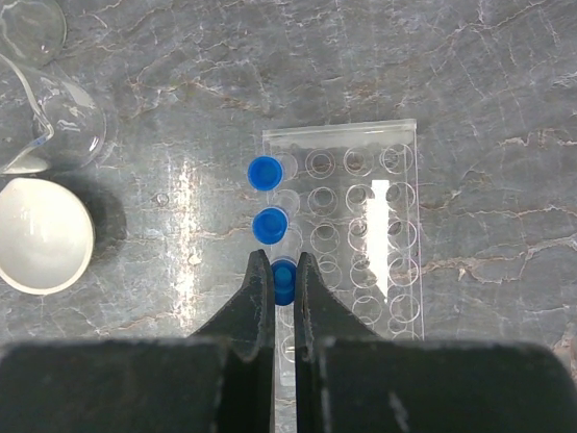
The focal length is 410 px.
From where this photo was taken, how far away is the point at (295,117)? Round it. Roughly 23 centimetres.
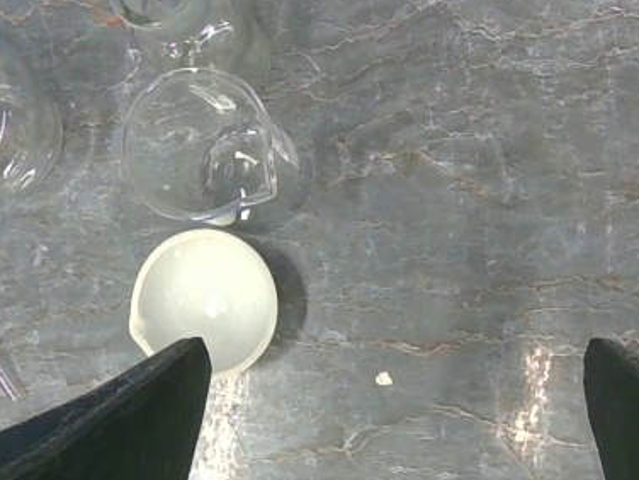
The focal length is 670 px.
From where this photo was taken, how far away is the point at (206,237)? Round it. Roughly 30 centimetres.
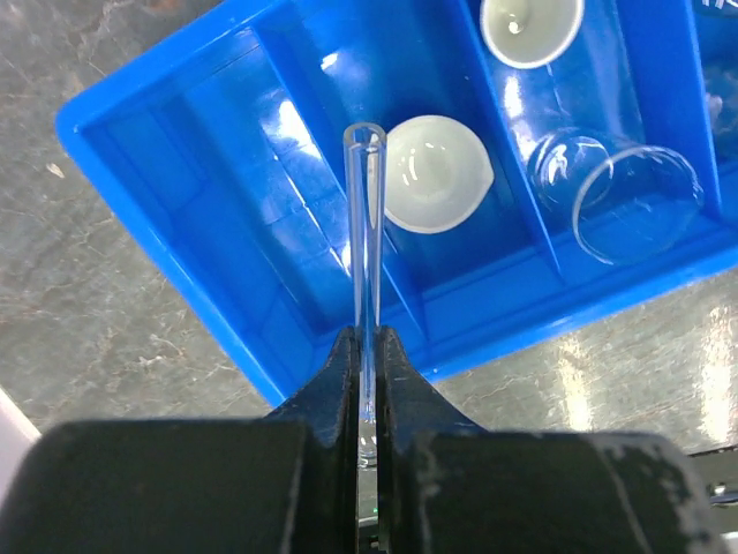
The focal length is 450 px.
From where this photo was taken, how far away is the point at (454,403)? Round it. Roughly 36 centimetres.
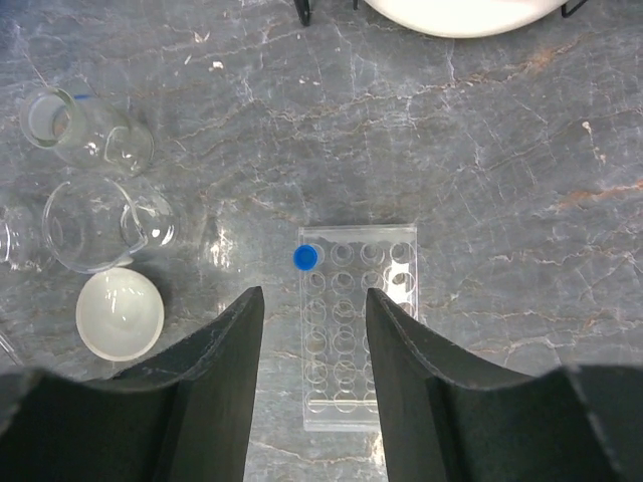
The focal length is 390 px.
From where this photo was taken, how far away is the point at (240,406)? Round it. Roughly 10 centimetres.
